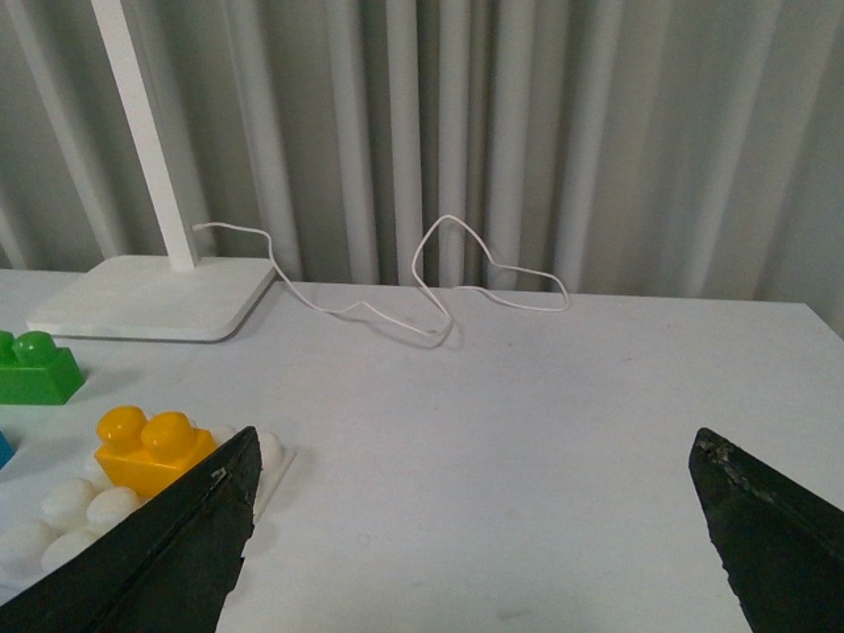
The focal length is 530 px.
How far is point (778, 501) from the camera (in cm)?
7.8
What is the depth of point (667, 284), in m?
0.61
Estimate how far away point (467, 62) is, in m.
0.49
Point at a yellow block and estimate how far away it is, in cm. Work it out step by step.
Position in the image: (141, 455)
Opposite edges: (107, 472), (183, 414)
Apparent size = sqrt((183 - 107)**2 + (472 - 414)**2) = 96 px
Physical size ~ 5.8 cm
Distance = focal length * physical size / apparent size = 530 * 5.8 / 96 = 32.0 cm
